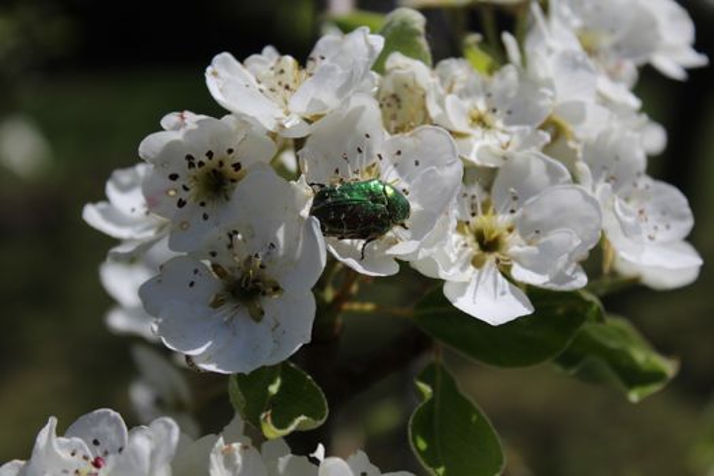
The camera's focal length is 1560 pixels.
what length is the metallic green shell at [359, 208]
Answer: 1.6 centimetres.
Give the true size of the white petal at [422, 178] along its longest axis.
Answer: 2.2 centimetres.
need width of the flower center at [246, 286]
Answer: 1.3 centimetres.
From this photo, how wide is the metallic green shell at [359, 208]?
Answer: 0.9 centimetres.
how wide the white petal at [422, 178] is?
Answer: 1.4 centimetres.
